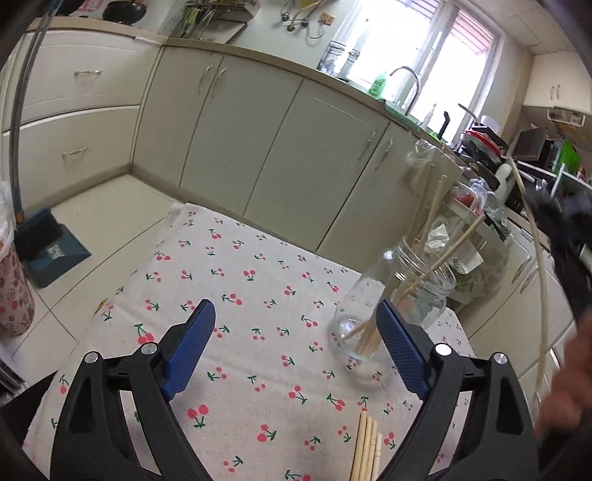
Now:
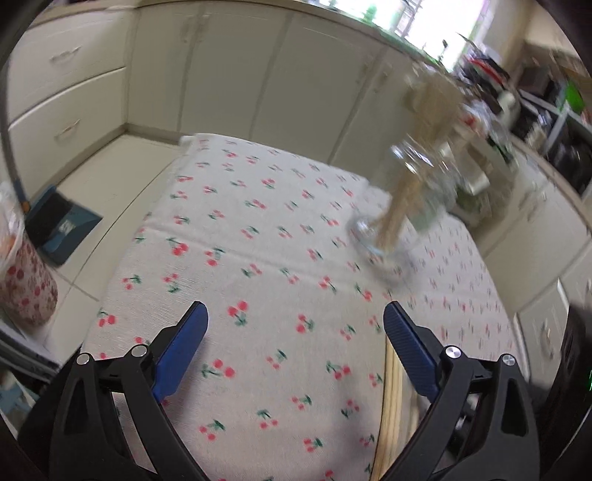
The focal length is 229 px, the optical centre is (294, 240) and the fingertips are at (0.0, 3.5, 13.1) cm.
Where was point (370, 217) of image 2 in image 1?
[354, 317]
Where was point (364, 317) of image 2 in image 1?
[333, 428]
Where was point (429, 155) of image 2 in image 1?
[421, 262]
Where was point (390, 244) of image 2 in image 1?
[371, 349]
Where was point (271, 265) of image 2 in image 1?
[239, 371]
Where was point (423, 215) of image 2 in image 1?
[412, 316]
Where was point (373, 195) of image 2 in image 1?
[361, 293]
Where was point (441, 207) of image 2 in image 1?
[432, 309]
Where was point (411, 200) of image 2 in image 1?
[401, 301]
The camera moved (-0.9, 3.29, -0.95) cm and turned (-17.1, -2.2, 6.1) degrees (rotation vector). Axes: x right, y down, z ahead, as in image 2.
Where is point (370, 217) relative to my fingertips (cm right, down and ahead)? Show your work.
In image 1: (354, 317)
Lens distortion: too large to triangulate
Depth by eye ≈ 22.8 cm
Right of the camera ≈ 7.9 cm
Down from the camera ≈ -2.5 cm
From the fingertips = (right, down, depth) - fingertips = (7.9, -2.5, 22.8) - (0.0, 3.5, 13.1) = (7.9, -6.0, 9.7) cm
If I closed now, would that point be between the fingertips? no
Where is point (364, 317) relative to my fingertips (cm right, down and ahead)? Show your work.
In image 1: (333, 428)
Lens distortion: too large to triangulate
Depth by eye ≈ 17.5 cm
Right of the camera ≈ 5.8 cm
Down from the camera ≈ 6.4 cm
From the fingertips = (right, down, depth) - fingertips = (5.8, 6.4, 17.5) - (0.0, 3.5, 13.1) = (5.8, 2.9, 4.4) cm
If I closed now, would that point be between the fingertips? no
